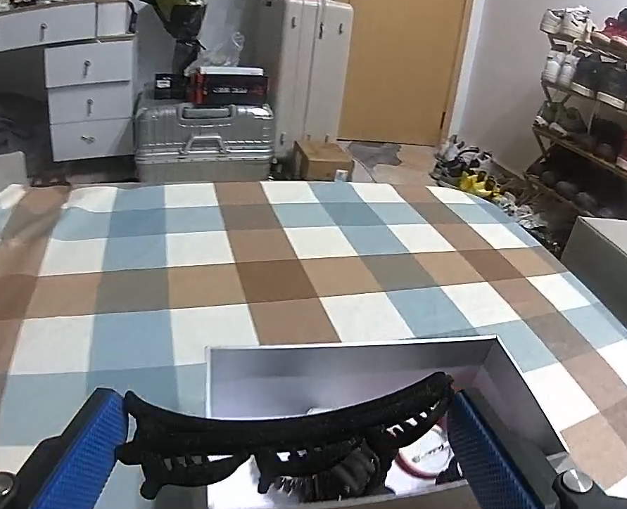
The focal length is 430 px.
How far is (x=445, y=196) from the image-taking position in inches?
25.03

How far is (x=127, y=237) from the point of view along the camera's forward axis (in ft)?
1.381

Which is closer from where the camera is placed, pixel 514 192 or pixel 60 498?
pixel 60 498

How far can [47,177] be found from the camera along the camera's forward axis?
151.5 cm

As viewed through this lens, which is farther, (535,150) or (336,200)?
(535,150)

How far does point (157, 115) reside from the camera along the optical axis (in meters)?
1.299

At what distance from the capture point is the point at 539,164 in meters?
1.667

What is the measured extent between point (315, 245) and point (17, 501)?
405mm

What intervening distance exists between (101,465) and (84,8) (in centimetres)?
162.8

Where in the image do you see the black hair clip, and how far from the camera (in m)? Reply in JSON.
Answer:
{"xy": [286, 424], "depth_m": 0.107}

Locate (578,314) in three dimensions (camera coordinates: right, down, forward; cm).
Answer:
(29.2, 6.1, 40.9)

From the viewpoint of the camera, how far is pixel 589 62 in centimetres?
122.9

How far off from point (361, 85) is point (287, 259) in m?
2.022

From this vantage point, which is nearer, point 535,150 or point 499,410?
point 499,410

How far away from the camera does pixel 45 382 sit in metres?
0.248

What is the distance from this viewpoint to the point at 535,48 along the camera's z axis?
1.808 metres

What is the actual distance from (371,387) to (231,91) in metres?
1.296

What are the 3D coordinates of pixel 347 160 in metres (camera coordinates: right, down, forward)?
(0.123, -0.338, 1.536)
